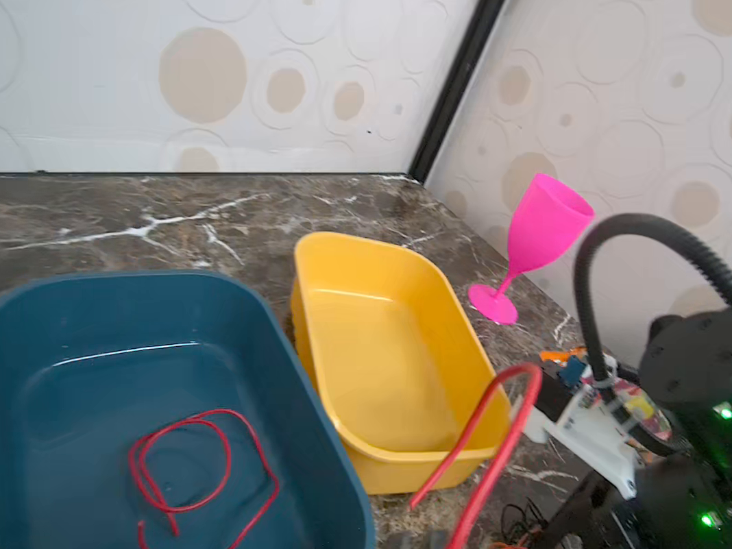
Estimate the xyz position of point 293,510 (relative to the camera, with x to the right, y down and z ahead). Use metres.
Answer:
(-0.046, 0.145, 0.304)

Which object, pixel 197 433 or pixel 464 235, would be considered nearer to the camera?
pixel 197 433

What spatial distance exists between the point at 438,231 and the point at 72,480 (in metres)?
0.543

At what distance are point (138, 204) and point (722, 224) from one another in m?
0.707

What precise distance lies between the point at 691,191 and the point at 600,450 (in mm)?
474

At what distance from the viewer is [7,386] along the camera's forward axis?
29.3cm

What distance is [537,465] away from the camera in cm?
41.3

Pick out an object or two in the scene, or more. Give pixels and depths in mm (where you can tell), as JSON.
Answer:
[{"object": "blue tray", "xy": [78, 397], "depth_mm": 322}, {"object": "red cable", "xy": [482, 493]}]

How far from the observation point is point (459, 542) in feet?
0.265

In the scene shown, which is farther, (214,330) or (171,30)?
(171,30)

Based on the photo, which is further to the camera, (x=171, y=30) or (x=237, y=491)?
(x=171, y=30)

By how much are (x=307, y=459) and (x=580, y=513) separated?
0.178 meters

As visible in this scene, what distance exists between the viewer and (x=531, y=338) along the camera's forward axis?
57.4 cm

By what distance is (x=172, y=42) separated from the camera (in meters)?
0.534

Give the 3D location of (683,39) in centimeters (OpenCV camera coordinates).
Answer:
(41.9, -28.9, 57.3)

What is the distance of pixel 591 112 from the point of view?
2.202 feet

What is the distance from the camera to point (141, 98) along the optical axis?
1.802 ft

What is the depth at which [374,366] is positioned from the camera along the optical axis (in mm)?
436
